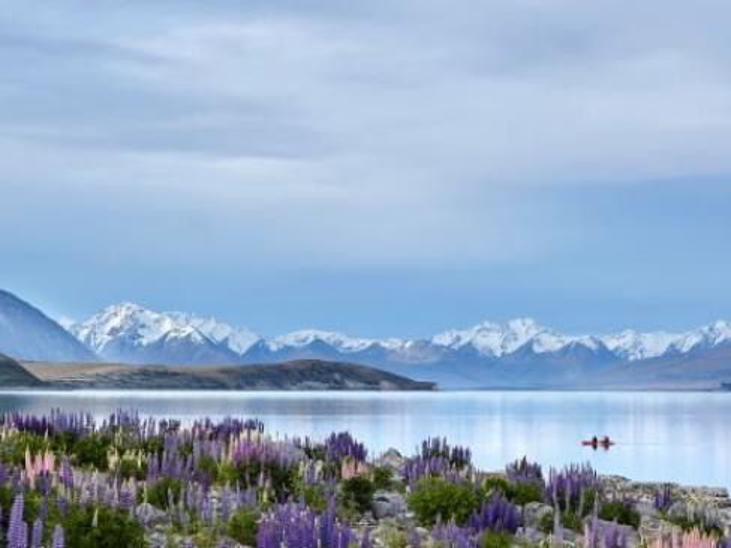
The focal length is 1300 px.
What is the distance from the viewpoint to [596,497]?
24.1 metres

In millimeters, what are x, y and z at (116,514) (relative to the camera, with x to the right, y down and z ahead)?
(-3198, 3083, 16634)

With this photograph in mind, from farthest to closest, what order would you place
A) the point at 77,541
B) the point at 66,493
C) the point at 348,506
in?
the point at 348,506 > the point at 66,493 > the point at 77,541

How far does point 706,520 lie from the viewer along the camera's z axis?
26.1m

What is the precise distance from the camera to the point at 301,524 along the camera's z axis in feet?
52.7

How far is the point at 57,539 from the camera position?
1189 centimetres

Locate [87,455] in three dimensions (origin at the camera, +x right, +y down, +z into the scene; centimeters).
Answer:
(-601, 394, 2805)

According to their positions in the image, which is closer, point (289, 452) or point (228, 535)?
point (228, 535)

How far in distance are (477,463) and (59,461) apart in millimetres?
52631

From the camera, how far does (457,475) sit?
86.3ft

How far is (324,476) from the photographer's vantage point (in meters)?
27.6

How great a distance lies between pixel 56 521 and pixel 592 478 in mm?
14991

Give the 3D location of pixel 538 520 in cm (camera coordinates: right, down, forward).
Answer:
(322, 458, 2408)

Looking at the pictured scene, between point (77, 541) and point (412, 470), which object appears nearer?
point (77, 541)

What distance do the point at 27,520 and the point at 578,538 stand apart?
9.81 m

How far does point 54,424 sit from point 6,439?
3429mm

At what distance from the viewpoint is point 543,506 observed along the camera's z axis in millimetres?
25334

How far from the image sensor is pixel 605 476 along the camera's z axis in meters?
49.8

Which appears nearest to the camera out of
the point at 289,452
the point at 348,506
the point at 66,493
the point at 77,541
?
the point at 77,541

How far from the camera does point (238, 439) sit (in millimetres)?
28399

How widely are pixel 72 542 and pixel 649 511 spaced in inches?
660

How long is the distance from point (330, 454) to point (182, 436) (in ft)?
11.9

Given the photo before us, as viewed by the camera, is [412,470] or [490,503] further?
[412,470]
